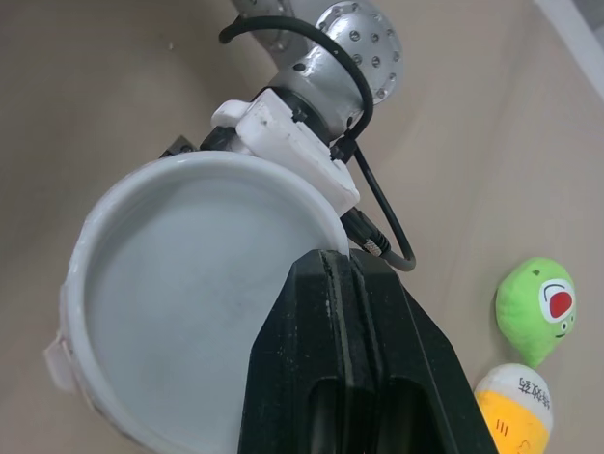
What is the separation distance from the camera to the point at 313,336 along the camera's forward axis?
0.204 feet

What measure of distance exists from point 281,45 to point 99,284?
0.525 feet

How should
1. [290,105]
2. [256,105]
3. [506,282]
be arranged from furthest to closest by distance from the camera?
[506,282]
[290,105]
[256,105]

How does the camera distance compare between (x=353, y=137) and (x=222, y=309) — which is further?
(x=353, y=137)

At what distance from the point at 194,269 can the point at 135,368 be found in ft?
0.09

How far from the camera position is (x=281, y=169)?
99 mm

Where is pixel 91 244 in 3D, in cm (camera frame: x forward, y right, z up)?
(8.2, -4.6, -0.4)

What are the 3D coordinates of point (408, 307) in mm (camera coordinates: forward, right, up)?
(68, 19, -15)

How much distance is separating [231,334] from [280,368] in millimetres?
45

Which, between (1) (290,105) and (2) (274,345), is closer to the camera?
(2) (274,345)

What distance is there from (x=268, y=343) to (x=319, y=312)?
0.01m

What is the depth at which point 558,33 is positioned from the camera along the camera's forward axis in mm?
582

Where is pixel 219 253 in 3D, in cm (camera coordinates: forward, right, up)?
(10.3, -2.2, -0.7)

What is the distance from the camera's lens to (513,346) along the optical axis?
1.208ft

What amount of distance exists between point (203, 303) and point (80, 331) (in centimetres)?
3.1

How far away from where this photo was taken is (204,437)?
0.296 feet

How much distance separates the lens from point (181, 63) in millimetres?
250

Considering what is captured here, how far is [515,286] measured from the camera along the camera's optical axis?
0.36 metres

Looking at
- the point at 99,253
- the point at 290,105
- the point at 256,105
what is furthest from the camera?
the point at 290,105

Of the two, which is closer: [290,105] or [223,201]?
[223,201]

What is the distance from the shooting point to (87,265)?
3.22 inches

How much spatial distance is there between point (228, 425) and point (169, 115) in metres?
0.20

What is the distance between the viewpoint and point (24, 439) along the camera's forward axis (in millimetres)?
178
